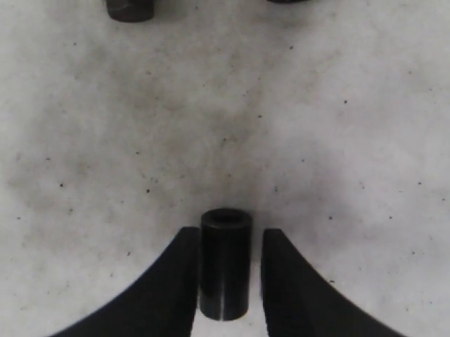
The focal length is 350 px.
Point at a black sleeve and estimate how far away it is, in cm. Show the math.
Location: (226, 281)
Endpoints: (222, 320), (227, 208)
Apparent span = sqrt((227 - 222)^2 + (320 - 208)^2) = 112 px
Physical span: about 3.7 cm
Distance from the camera = focal length * physical span / apparent span = 350 * 3.7 / 112 = 11.6 cm
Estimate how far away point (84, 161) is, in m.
0.126
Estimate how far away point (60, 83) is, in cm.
12.1
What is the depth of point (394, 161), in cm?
12.3
